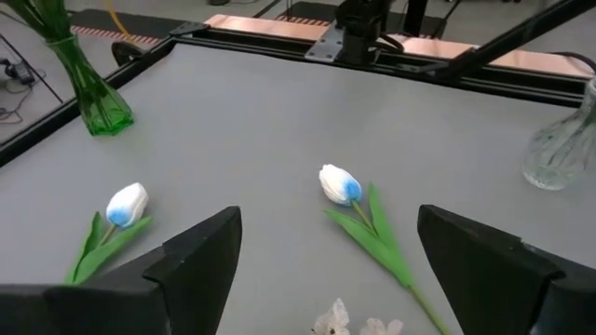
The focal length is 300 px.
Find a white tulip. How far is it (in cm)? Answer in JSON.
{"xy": [125, 209], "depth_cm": 29.9}
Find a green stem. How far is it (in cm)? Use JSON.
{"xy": [421, 299], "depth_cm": 24.7}
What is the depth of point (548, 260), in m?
0.065
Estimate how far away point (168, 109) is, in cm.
45.7
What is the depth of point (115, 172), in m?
0.369
